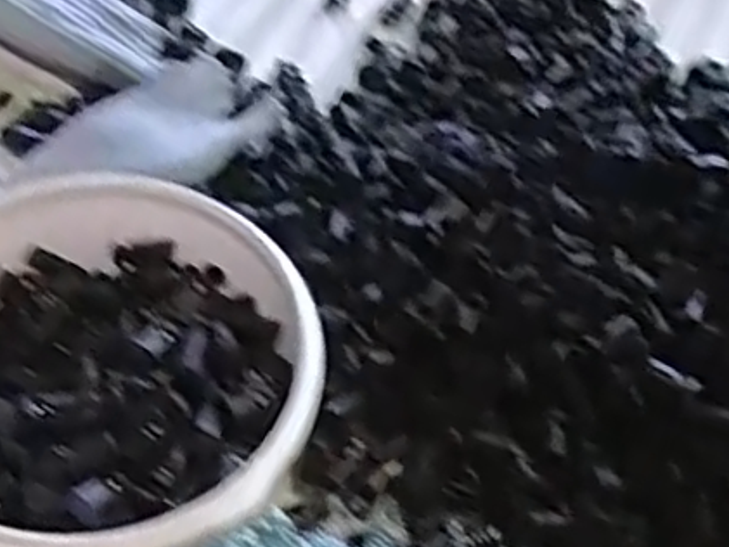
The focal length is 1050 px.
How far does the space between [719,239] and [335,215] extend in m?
0.163

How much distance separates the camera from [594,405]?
0.429 metres

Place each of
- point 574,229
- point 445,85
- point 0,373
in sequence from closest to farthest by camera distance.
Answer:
point 0,373 → point 574,229 → point 445,85

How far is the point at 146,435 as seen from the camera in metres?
0.368

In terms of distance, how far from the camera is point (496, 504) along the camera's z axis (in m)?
0.424

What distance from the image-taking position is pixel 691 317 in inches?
17.27

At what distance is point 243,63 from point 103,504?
0.311 metres

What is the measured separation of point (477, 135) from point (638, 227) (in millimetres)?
94

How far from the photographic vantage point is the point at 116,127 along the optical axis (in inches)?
19.74

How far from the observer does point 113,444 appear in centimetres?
36.4

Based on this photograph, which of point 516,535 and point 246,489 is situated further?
point 516,535

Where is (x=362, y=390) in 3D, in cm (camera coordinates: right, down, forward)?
(-0.1, 4.8, 43.7)

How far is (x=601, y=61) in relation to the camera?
0.542m

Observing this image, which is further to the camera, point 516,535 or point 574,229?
point 574,229

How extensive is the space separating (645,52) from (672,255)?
193 mm

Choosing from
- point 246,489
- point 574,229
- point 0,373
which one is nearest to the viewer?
point 246,489

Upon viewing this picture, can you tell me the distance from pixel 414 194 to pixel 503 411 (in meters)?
0.104

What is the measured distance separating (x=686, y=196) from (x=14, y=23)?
0.361 metres

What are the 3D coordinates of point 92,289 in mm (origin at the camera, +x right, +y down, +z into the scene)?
(-113, 7, 428)

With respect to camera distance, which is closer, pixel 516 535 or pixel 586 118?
pixel 516 535

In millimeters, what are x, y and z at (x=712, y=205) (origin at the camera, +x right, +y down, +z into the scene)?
(146, -29, 458)

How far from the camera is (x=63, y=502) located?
0.361m

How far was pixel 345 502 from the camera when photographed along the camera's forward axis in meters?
0.423
